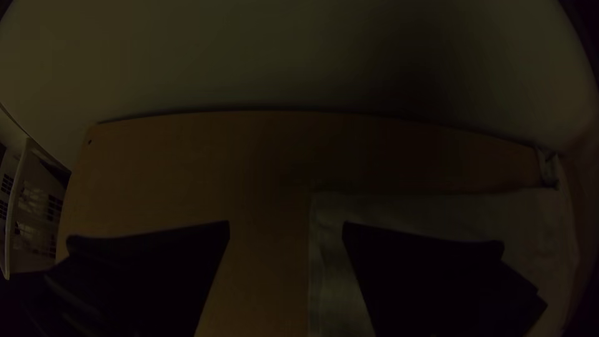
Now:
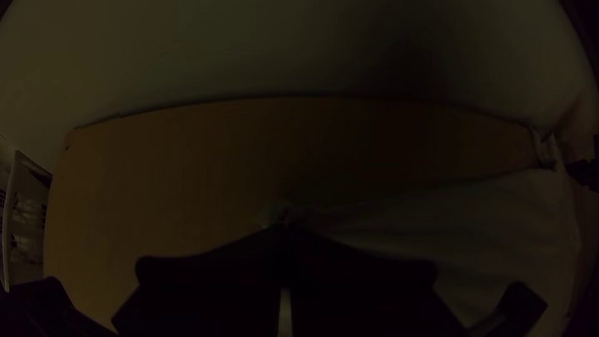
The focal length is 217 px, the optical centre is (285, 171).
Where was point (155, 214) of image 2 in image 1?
[195, 214]
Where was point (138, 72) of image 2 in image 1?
[178, 73]
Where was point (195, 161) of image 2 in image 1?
[239, 166]
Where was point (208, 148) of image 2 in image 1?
[251, 154]
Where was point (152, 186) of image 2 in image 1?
[192, 187]
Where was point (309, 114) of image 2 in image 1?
[346, 130]
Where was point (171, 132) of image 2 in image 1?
[212, 136]
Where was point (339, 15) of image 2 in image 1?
[378, 42]
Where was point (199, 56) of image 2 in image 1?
[244, 65]
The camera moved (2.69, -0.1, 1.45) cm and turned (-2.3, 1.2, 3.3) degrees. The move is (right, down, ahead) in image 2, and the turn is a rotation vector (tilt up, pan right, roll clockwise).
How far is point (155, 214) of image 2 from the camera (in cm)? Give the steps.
Same point in image 1: (195, 214)
Lens distortion: too large to triangulate
Depth ≈ 13.7 cm
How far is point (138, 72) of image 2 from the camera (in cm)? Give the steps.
Same point in image 1: (178, 73)
Lens distortion: too large to triangulate
Depth ≈ 15.2 cm
